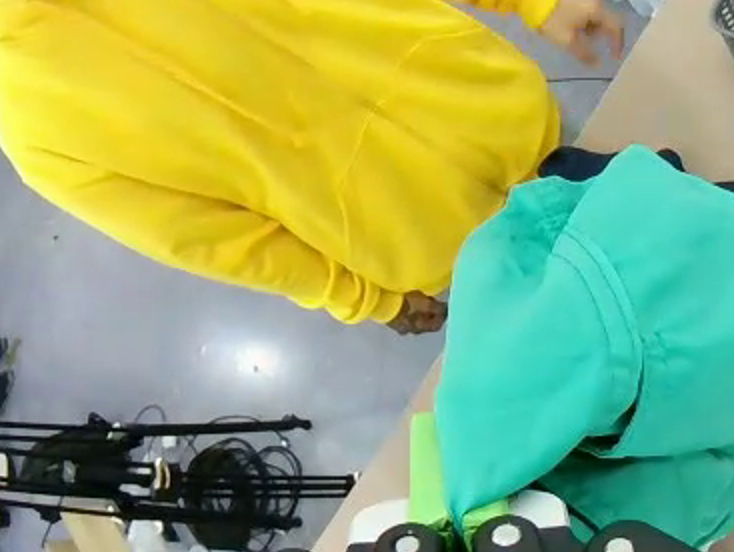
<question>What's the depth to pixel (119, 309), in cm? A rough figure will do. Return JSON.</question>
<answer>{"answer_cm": 286}</answer>
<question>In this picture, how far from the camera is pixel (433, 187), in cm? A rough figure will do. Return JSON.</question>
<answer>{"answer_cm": 87}</answer>
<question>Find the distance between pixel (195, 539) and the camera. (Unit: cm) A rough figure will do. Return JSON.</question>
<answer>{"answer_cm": 226}</answer>
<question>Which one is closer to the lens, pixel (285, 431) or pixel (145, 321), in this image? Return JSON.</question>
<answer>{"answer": "pixel (285, 431)"}</answer>
